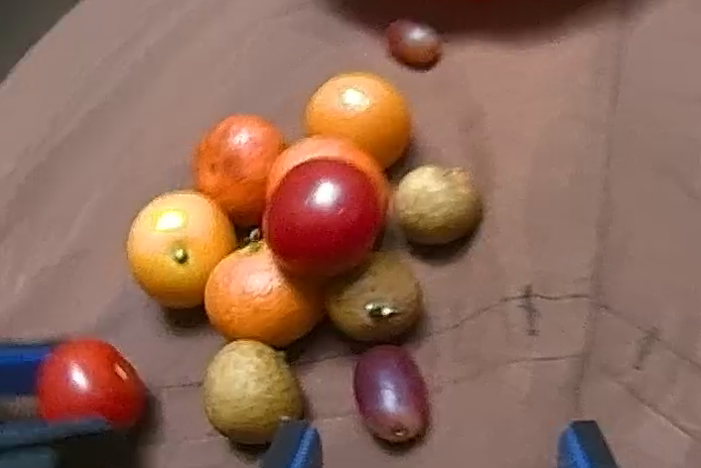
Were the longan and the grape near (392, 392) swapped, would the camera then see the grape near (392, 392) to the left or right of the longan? left
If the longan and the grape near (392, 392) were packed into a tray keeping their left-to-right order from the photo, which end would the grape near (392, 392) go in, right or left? right
